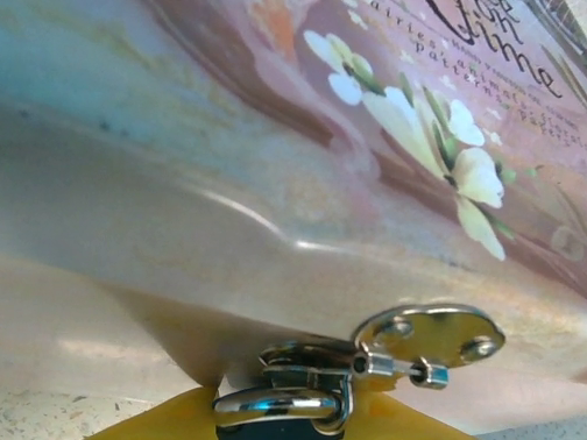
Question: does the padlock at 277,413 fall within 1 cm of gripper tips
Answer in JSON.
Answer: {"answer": false}

